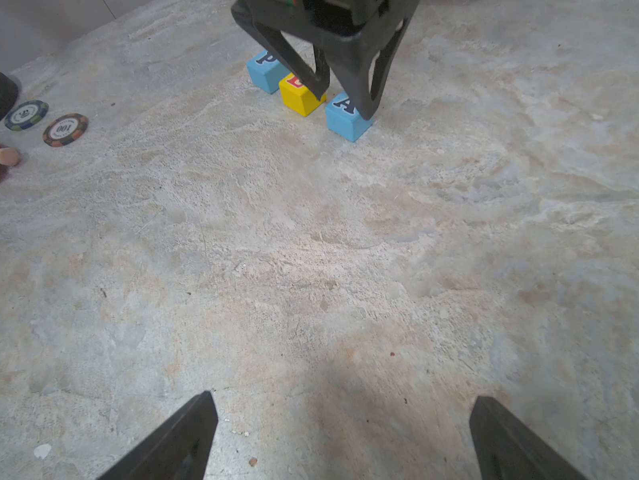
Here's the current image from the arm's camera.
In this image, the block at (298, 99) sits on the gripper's left.
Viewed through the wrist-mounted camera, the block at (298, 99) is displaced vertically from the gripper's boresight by 0.096 meters up.
